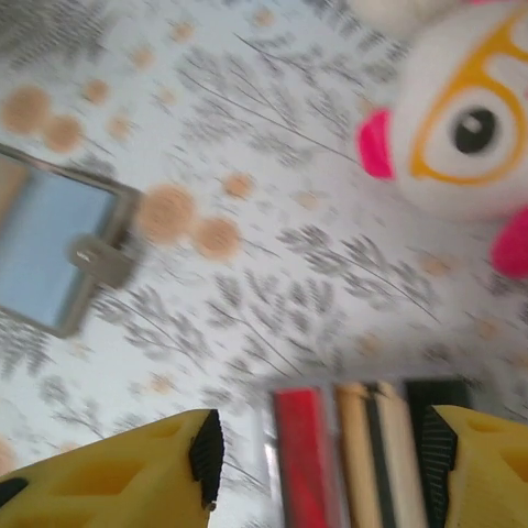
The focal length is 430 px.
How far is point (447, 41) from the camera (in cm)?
20.9
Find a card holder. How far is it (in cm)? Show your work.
Position in the image: (45, 230)
Opposite edges: (11, 316), (60, 167)
Apparent span = √((60 − 11)² + (316 − 167)²) = 157 px
Physical span ≈ 10.7 cm
Depth = focal length × physical span / apparent span = 430 × 10.7 / 157 = 29.3 cm
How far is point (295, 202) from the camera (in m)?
0.281
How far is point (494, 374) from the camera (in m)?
0.245
